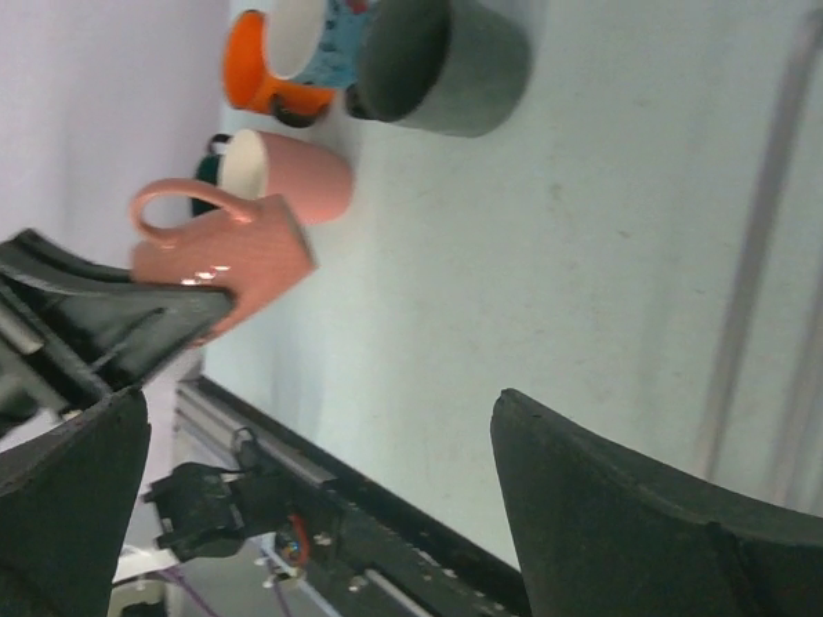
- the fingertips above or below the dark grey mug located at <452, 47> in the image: below
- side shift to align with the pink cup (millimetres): left 40
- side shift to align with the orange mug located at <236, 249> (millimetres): left 44
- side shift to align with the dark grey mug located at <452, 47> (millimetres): right 77
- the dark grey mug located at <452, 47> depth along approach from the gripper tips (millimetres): 269
